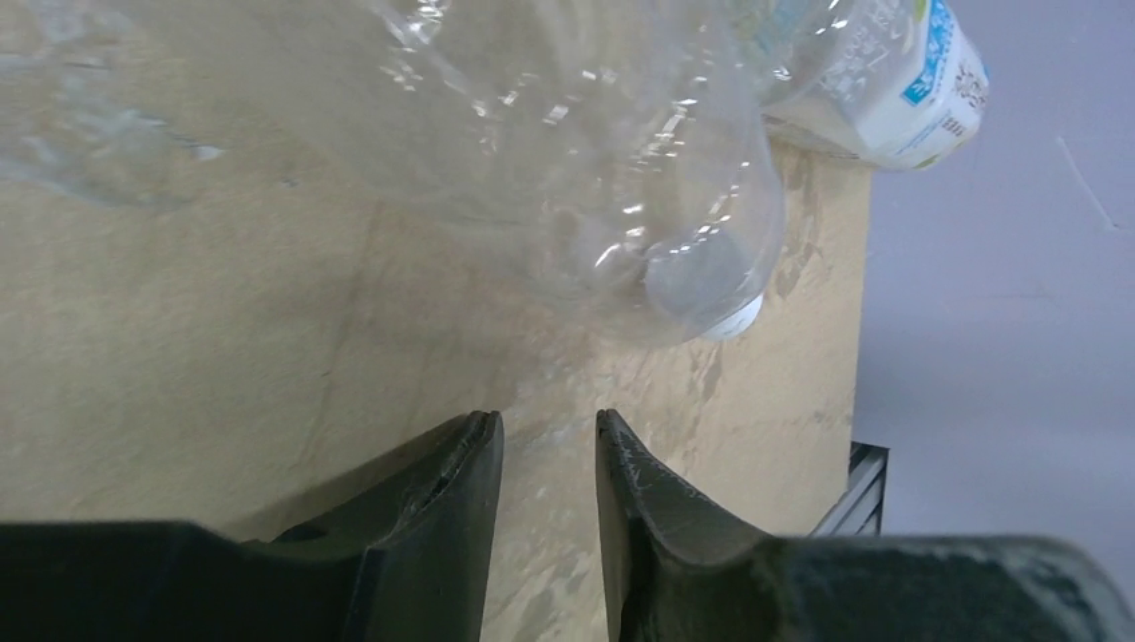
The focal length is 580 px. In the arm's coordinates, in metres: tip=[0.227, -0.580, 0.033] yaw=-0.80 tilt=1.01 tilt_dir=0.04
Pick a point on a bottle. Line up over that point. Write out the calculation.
Bottle: pixel (869, 70)
Where the gripper would land: (505, 406)
Error right in the picture ~ 0.079 m
Error up in the picture ~ 0.092 m
Picture right, in the arm's axes = (cos(yaw), sin(yaw)) = (cos(-0.80), sin(-0.80)) = (0.697, -0.717)
Picture up, in the arm's axes = (-sin(yaw), cos(yaw)) = (0.717, 0.697)
Move = error right * picture right + error up * picture up = 0.079 * (0.697, -0.717) + 0.092 * (0.717, 0.697) = (0.121, 0.007) m
Goal = tip + move = (0.227, -0.580) + (0.121, 0.007) = (0.348, -0.573) m
Length of the move = sqrt(0.121**2 + 0.007**2) = 0.121 m
Lined up to begin with (within 0.02 m)? 0.121 >= 0.02, so no
